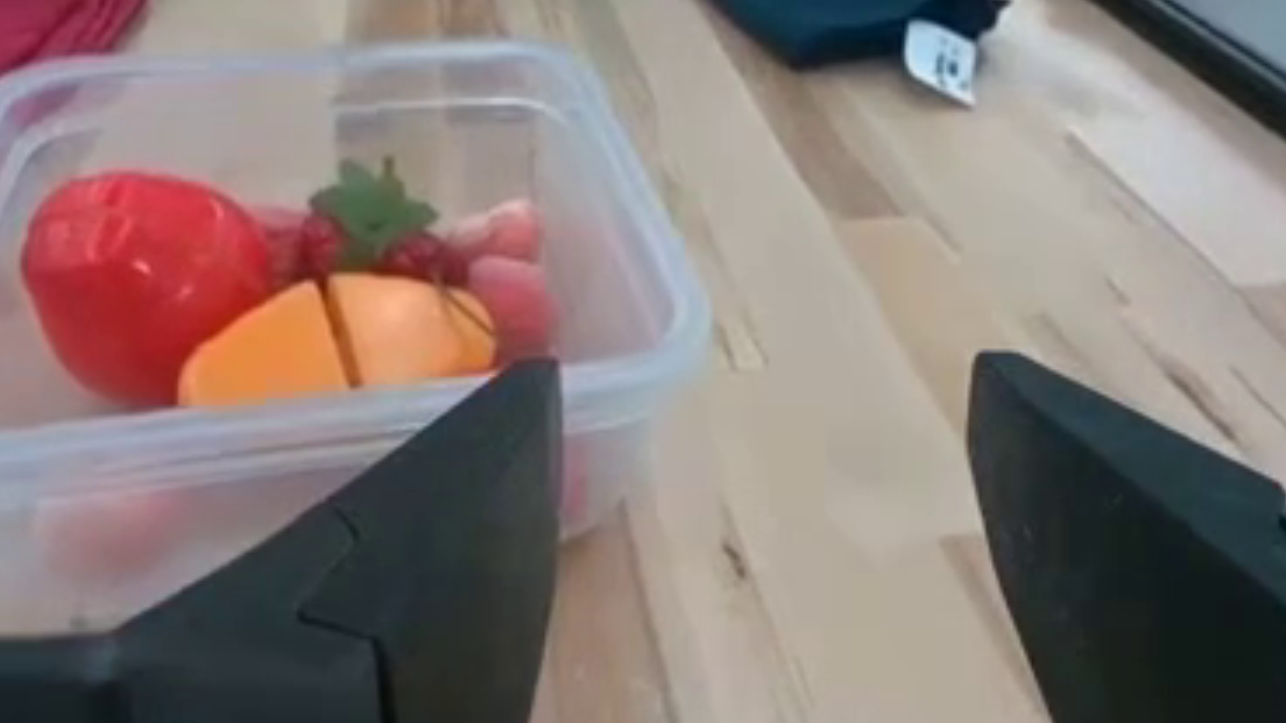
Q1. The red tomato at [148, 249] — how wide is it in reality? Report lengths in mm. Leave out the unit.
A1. 55

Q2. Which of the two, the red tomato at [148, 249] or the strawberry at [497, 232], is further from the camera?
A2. strawberry

